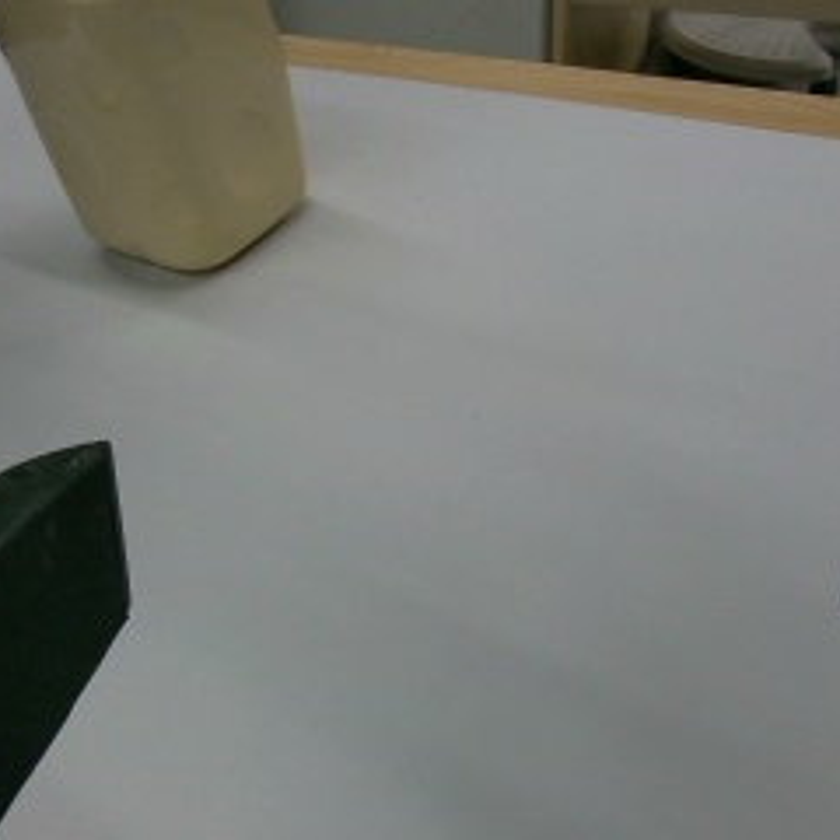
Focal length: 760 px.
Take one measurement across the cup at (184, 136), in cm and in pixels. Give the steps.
True size: about 9.9 cm
Endpoints: (40, 136), (299, 136)
Size in pixels = 299 - 40 = 259 px
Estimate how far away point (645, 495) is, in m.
0.213
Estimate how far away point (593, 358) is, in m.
0.255
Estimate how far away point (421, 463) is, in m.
0.229
